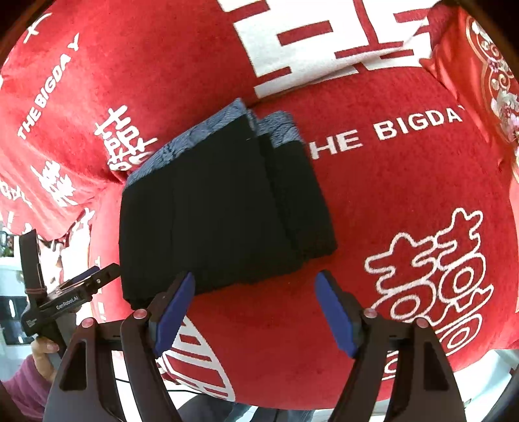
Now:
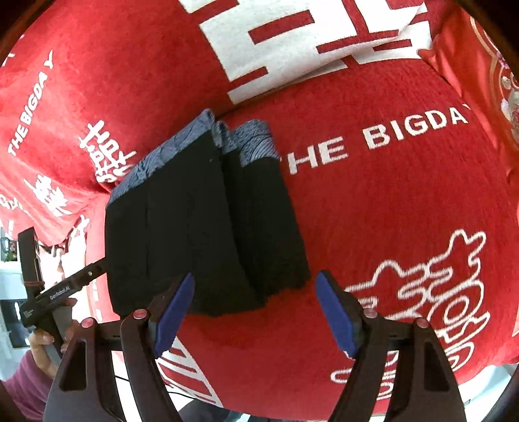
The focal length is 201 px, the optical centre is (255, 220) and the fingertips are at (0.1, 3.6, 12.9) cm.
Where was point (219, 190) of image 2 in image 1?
[257, 164]
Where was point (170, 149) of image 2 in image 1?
[201, 131]
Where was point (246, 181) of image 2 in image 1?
[278, 161]
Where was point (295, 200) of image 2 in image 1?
[319, 181]
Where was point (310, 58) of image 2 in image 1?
[328, 62]
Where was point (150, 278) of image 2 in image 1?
[172, 265]
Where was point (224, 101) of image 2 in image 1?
[249, 95]
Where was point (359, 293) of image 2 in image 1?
[379, 262]
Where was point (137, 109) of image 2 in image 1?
[164, 96]
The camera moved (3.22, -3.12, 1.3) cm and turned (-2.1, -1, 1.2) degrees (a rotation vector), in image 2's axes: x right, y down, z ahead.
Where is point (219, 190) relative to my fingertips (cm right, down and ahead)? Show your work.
In image 1: (257, 164)
Lens distortion: small
Corrected for the turn = (257, 164) rotated by (2.1, 1, -1.2) degrees = (259, 156)
Parallax in x = 259 - 219 = 40 px
Pixels from centre = 259 - 255 = 4 px
Depth = (focal length * move right - pixels from centre * move ahead) / parallax = (201 * 3.22 - 4 * 1.3) / 40 = (647.22 - 5.2) / 40 = 642.02 / 40 = 16.1 cm
Right of the camera = (x - centre x) * depth / focal length = (219 - 255) * 16.1 / 201 = -2.9 cm
Down from the camera = (y - centre y) * depth / focal length = (190 - 220) * 16.1 / 201 = -2.4 cm
From the fingertips = (right, down, depth) - fingertips = (-2.9, -2.4, 16.1) - (0.1, 3.6, 12.9) = (-3.0, -6.0, 3.2) cm
Would the fingertips close on that exact spot? no
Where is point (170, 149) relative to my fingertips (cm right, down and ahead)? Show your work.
In image 1: (201, 131)
Lens distortion: too large to triangulate
Depth by eye ~ 19.3 cm
Right of the camera ~ -9.2 cm
Down from the camera ~ -7.7 cm
From the fingertips = (right, down, depth) - fingertips = (-9.2, -7.7, 19.3) - (0.1, 3.6, 12.9) = (-9.3, -11.3, 6.4) cm
Would the fingertips close on that exact spot? no
